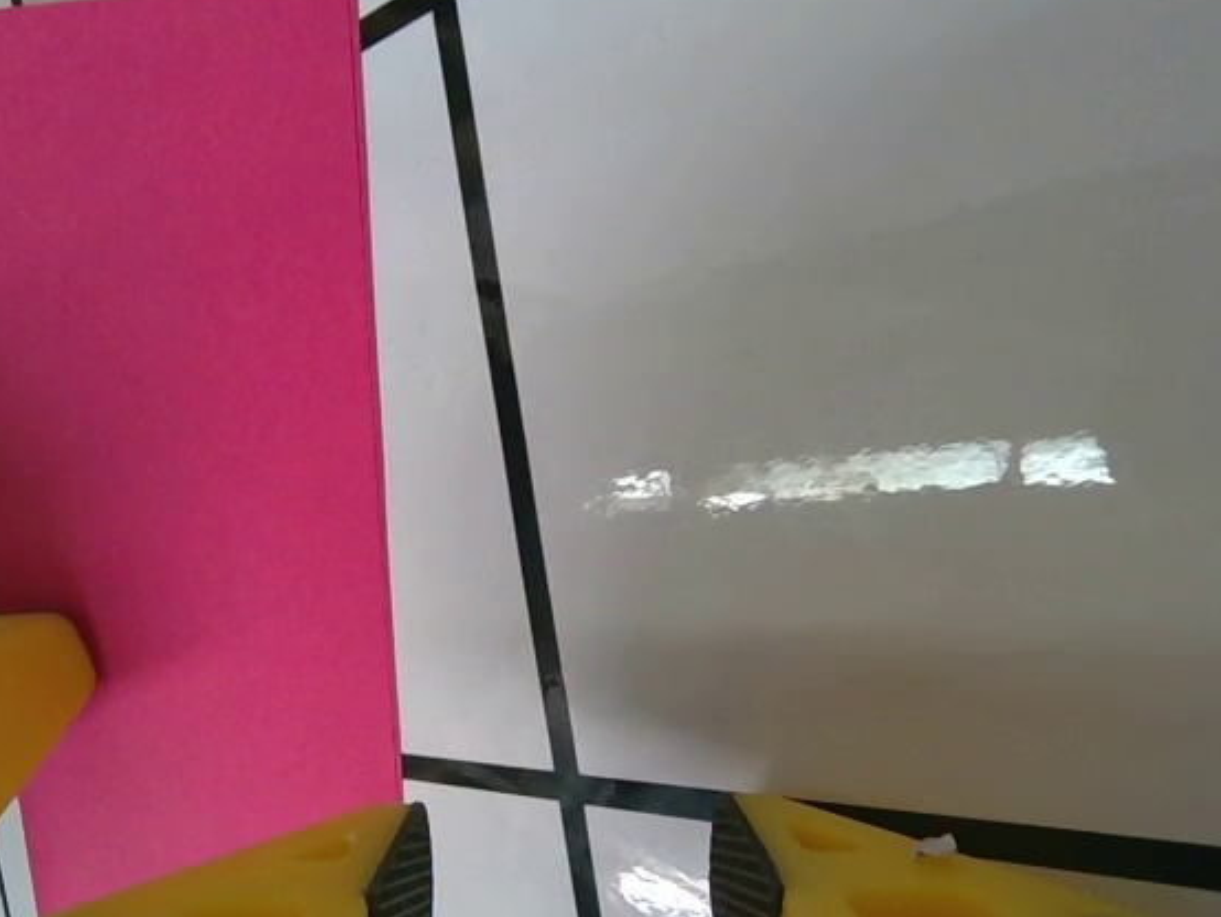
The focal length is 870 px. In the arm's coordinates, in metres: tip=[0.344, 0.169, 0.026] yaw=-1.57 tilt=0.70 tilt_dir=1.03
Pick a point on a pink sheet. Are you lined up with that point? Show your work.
Pink sheet: at (144, 173)
Where the gripper would land if lowered vertically: (644, 793)
Offset right in the picture ≈ -0.074 m
Offset up in the picture ≈ 0.082 m
Picture right, in the arm's axes = (cos(yaw), sin(yaw)) = (cos(-1.57), sin(-1.57)) = (0.001, -1.000)
Picture up, in the arm's axes = (-sin(yaw), cos(yaw)) = (1.000, 0.001)
Move = offset right × picture right + offset up × picture up = -0.074 × (0.001, -1.000) + 0.082 × (1.000, 0.001) = (0.082, 0.074) m
Target = tip + move = (0.344, 0.169) + (0.082, 0.074) = (0.426, 0.243) m
Distance to move = √(0.082² + 0.074²) = 0.110 m
Lined up (within 0.02 m)? 0.110 ≥ 0.02, so no
